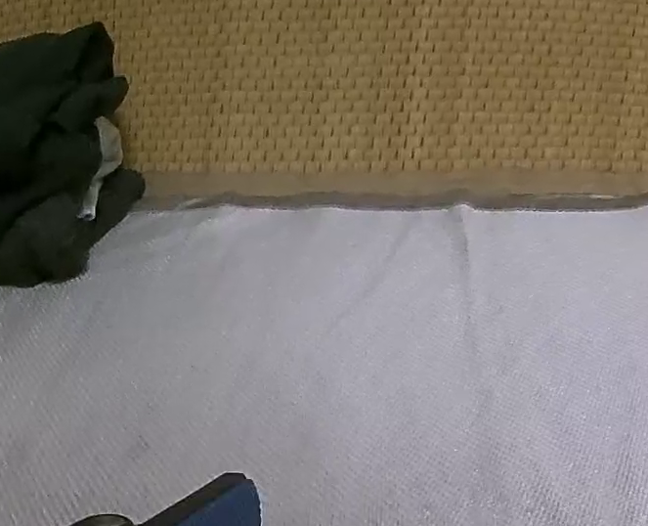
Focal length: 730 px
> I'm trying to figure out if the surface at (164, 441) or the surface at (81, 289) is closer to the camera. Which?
the surface at (164, 441)
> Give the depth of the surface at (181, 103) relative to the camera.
about 704 millimetres
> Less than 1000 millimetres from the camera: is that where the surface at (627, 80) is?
yes
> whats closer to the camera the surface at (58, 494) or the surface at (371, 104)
the surface at (58, 494)
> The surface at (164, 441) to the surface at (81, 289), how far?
about 207 millimetres
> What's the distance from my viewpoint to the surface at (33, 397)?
about 468 millimetres
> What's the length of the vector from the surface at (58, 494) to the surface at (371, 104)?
about 448 millimetres
